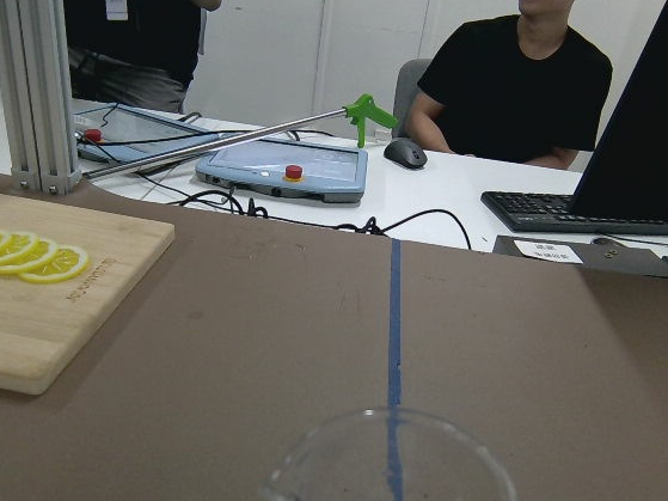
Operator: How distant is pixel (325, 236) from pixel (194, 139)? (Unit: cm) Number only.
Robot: 53.9
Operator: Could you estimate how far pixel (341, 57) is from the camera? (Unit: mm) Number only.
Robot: 2366
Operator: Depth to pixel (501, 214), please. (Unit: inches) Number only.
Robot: 38.6
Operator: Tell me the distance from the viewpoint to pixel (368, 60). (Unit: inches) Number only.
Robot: 92.9
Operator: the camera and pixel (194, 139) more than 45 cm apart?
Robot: yes
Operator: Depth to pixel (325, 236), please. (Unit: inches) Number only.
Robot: 24.4
